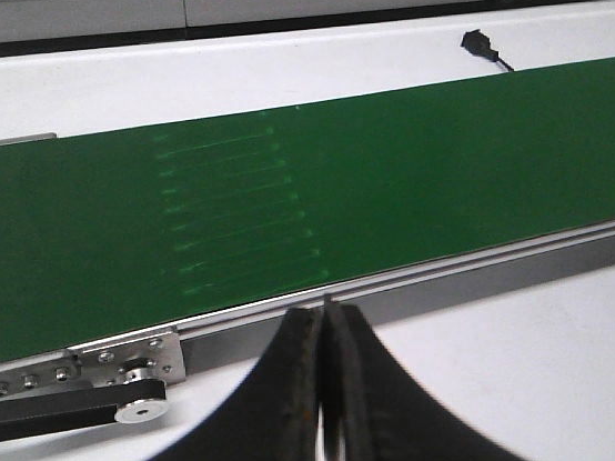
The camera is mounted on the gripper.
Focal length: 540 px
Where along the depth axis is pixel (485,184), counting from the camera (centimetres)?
roughly 36.1 centimetres
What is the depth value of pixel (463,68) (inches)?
roughly 21.4 inches
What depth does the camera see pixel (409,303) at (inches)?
roughly 15.1 inches
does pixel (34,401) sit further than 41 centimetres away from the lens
no
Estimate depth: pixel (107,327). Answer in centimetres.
roughly 28.5 centimetres
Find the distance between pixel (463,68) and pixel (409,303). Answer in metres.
roughly 0.281 metres
